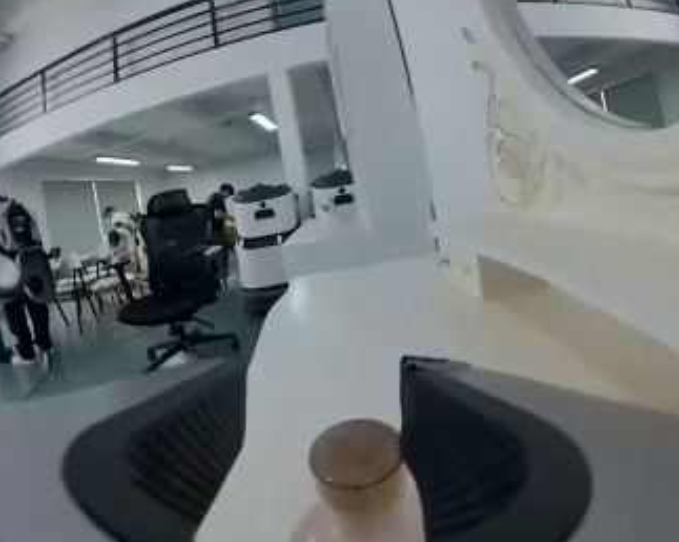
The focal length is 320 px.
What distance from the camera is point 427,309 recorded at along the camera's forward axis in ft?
1.441

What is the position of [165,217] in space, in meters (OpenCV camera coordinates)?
(-1.194, -0.334, 1.961)

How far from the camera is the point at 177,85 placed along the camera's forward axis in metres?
2.988

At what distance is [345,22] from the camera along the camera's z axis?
98.9 centimetres

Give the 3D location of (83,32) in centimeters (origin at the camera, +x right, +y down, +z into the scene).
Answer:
(-368.3, -323.0, 284.7)

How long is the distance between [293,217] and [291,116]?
128.4 centimetres

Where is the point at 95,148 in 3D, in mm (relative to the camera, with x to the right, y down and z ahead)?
(-4027, -1867, 4081)

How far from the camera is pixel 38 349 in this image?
204.5 centimetres

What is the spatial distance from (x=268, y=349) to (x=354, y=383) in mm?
143

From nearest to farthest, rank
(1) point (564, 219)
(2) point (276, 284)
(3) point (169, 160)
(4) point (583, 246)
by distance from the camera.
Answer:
(4) point (583, 246), (1) point (564, 219), (2) point (276, 284), (3) point (169, 160)

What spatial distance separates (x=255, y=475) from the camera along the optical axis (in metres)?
0.215

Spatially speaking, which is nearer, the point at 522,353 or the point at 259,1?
the point at 522,353

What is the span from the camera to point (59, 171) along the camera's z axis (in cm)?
457.2

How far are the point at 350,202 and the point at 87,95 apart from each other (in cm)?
387.3

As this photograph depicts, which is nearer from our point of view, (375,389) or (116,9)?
(375,389)

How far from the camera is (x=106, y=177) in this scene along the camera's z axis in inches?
224.85

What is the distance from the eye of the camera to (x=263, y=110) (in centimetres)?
412.5

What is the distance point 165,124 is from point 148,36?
1278 mm

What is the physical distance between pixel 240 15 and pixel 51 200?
191.68 inches

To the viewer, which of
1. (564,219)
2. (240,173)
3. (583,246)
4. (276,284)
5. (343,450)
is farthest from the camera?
(240,173)

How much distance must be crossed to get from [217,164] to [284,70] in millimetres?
3735

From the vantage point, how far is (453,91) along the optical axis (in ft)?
2.133

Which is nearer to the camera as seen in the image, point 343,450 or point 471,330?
point 343,450
